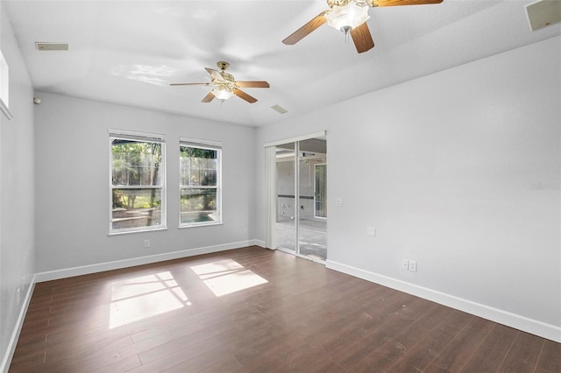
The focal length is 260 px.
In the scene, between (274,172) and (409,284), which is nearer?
(409,284)

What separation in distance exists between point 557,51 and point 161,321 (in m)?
4.58

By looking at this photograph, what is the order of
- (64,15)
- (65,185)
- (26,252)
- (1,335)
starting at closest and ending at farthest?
1. (1,335)
2. (64,15)
3. (26,252)
4. (65,185)

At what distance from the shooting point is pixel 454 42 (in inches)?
106

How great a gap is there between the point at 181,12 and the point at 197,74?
124 cm

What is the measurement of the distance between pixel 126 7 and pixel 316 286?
3.71m

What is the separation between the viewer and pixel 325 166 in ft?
16.2

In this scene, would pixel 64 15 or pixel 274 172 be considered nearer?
pixel 64 15

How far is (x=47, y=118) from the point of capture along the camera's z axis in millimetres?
3762

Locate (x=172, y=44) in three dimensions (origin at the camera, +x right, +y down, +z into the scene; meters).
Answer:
(-1.18, -1.55, 2.83)

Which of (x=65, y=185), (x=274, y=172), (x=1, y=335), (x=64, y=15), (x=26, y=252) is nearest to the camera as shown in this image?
(x=1, y=335)

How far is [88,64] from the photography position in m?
3.20

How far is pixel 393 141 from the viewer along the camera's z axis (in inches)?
140

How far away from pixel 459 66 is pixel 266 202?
401 centimetres

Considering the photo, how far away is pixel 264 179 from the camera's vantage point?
583 centimetres

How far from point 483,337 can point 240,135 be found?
508 cm

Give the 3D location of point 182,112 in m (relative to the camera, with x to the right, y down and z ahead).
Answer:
(-1.82, -1.38, 4.86)

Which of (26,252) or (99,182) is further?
(99,182)

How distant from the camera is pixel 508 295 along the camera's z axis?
8.67ft

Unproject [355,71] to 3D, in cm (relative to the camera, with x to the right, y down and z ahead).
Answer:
(99, -152, 344)

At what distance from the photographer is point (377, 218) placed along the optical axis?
3754mm

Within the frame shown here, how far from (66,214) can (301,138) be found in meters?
3.99

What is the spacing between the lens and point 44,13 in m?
2.25
